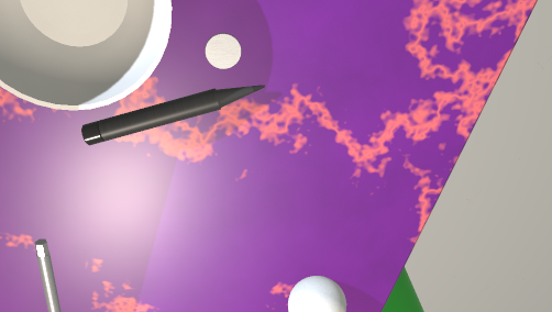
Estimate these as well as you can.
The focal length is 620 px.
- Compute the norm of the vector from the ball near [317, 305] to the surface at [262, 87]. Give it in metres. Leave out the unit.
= 0.158
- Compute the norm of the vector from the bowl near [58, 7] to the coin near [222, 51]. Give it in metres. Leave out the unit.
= 0.099
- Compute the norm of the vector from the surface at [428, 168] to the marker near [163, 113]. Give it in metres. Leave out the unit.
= 0.185
